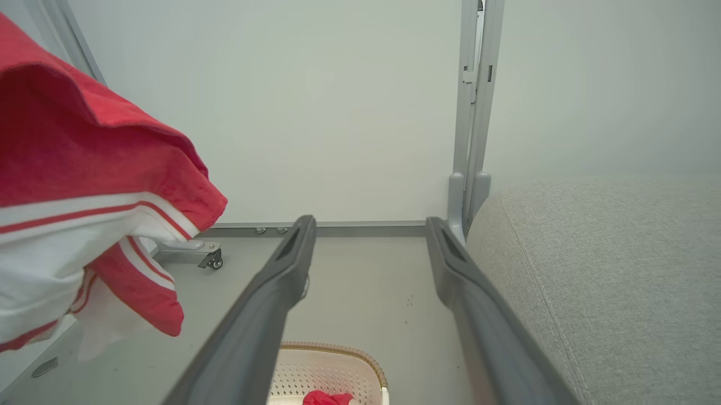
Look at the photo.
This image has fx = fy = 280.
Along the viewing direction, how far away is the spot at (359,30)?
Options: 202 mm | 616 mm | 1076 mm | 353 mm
616 mm

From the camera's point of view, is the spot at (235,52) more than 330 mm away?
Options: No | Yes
Yes

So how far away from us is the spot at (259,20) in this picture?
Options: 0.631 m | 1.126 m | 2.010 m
0.631 m

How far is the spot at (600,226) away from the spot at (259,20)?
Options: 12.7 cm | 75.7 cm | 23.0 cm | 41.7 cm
75.7 cm

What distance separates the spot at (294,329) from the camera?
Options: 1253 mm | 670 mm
670 mm

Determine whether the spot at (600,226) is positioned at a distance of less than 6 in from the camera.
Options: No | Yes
No

